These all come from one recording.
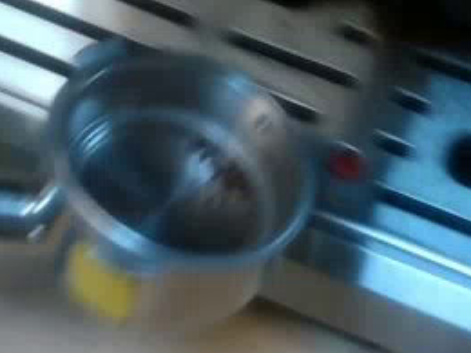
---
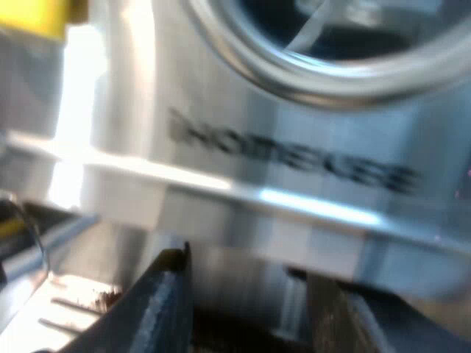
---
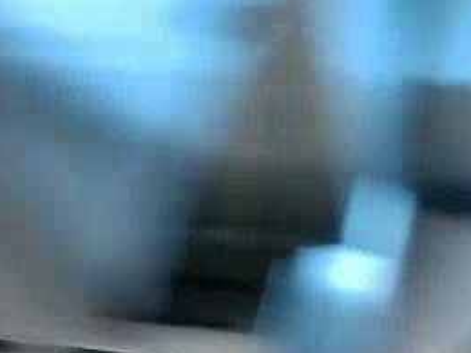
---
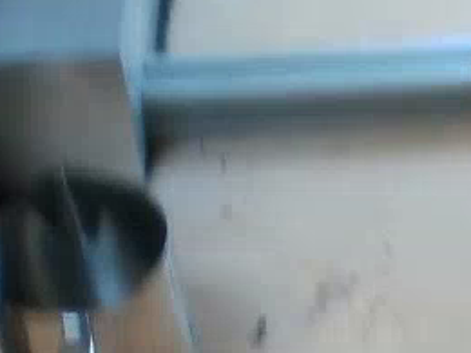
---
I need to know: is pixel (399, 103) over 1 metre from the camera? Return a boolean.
False
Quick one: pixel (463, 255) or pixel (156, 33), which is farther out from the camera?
Pixel (156, 33).
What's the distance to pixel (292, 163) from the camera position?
0.588 metres.
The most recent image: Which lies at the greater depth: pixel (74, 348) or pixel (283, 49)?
Pixel (283, 49).
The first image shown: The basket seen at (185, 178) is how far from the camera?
0.312 metres.
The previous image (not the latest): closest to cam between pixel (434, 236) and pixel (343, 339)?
Pixel (343, 339).
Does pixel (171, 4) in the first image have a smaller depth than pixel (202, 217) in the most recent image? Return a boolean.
True
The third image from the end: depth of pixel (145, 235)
0.266 metres.
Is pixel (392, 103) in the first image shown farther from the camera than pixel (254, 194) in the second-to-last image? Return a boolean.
False
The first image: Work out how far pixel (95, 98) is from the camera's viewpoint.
0.308 metres.
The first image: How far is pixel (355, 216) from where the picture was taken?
0.326 metres.
